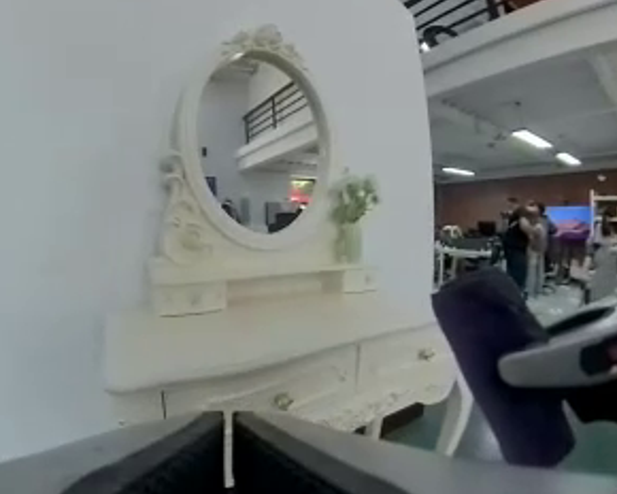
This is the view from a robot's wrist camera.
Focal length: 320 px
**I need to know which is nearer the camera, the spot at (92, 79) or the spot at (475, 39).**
The spot at (92, 79).

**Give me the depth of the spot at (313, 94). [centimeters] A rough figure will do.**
105 cm.

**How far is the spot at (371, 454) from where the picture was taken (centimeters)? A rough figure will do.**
8 cm.

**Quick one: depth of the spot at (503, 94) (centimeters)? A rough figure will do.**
352 cm.

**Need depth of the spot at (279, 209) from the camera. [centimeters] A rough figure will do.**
103 cm.

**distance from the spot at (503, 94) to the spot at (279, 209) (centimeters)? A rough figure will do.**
386 cm.

